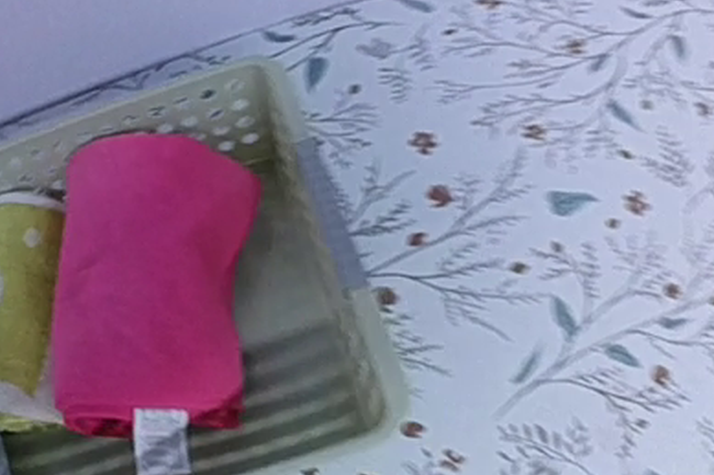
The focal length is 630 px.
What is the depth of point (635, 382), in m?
0.306
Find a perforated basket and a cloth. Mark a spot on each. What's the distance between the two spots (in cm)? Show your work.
Perforated basket: pixel (323, 382), depth ≈ 32.1 cm
Cloth: pixel (162, 208), depth ≈ 30.5 cm
Gap across the image ≈ 12.2 cm
Depth gap = 32.1 - 30.5 = 1.6 cm
Distance = sqrt(gap across the image^2 + depth gap^2) = sqrt(12.2^2 + 1.6^2) = 12.3 cm
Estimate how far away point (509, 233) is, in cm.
35.6
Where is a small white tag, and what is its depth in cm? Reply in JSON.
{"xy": [162, 430], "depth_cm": 26.6}
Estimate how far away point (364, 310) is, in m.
0.254
